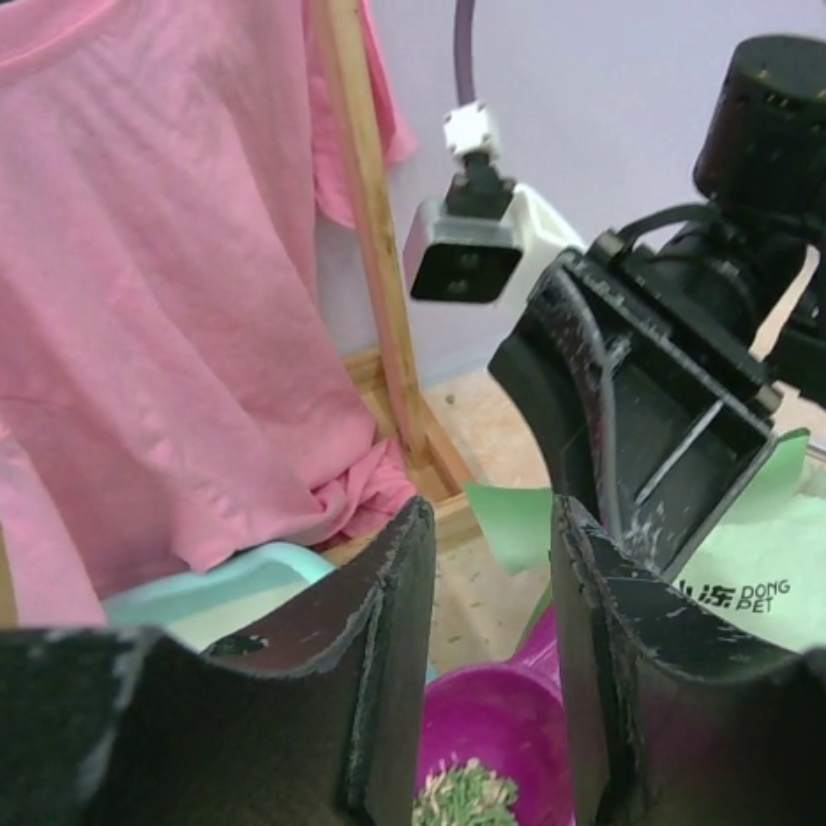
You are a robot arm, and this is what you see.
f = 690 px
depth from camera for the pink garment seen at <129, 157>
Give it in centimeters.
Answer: 33.0cm.
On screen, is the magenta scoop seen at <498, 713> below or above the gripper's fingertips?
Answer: Below.
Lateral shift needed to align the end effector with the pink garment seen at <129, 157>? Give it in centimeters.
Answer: Left by 17.7cm.
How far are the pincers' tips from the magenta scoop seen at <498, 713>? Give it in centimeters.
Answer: 8.3cm.
